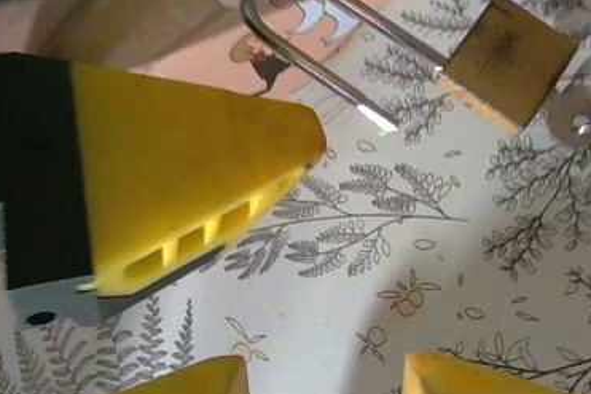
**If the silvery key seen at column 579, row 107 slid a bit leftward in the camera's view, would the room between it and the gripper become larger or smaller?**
smaller

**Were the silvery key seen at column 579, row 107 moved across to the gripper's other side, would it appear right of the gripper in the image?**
no

